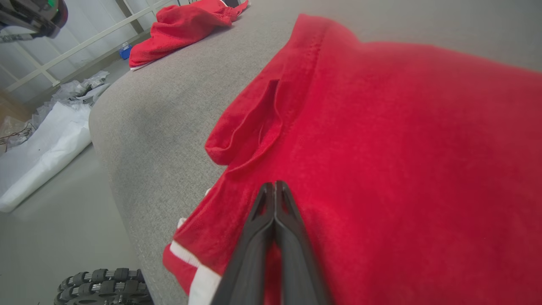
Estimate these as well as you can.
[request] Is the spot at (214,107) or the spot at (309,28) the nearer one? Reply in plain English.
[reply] Looking at the spot at (214,107) and the spot at (309,28), what sits nearer the lens is the spot at (309,28).
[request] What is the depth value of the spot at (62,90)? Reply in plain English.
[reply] The camera sees the spot at (62,90) at a depth of 131.2 cm.
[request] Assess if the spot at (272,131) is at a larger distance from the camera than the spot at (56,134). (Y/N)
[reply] N
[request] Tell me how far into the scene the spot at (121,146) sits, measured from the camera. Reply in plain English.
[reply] The spot at (121,146) is at a depth of 23.1 cm.
